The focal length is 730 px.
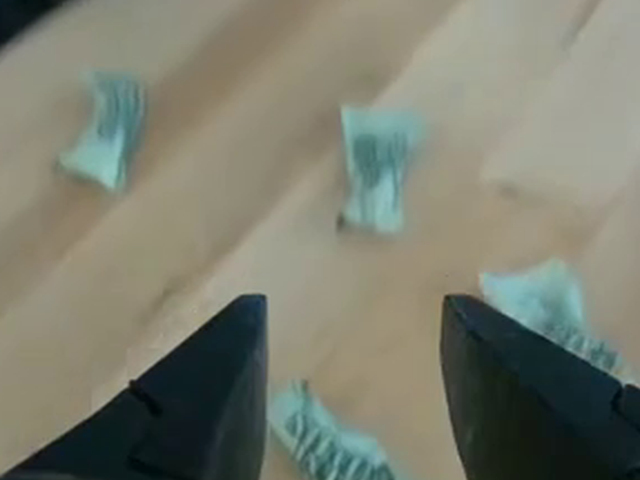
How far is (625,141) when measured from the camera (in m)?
0.250

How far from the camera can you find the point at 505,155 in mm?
249

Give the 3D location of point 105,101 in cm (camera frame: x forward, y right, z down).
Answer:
(25.5, -7.6, -4.9)

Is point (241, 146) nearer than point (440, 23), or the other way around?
point (241, 146)

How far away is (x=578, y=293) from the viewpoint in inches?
8.48

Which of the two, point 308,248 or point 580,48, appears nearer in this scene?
point 308,248

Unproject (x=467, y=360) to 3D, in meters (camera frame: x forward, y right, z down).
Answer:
(0.098, 0.019, 0.016)

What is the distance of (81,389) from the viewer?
0.207m

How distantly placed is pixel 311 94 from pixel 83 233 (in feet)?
0.313

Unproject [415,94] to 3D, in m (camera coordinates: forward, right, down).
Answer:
(0.266, 0.035, -0.053)

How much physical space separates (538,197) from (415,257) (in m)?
0.047

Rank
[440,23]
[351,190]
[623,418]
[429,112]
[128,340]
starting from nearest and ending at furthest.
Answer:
[623,418]
[128,340]
[351,190]
[429,112]
[440,23]

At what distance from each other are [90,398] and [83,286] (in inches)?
1.47

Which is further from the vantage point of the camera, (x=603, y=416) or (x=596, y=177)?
(x=596, y=177)

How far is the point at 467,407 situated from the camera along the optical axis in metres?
0.099

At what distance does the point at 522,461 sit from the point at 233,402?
3.3 centimetres

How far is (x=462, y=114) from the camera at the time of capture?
10.22 inches

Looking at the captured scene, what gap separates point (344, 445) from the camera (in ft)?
0.604

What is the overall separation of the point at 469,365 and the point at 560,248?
14.2cm

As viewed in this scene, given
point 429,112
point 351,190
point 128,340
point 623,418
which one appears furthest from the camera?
point 429,112

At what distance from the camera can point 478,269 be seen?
0.224 metres

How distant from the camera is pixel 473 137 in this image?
25.4cm

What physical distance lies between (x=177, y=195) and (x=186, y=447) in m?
0.187
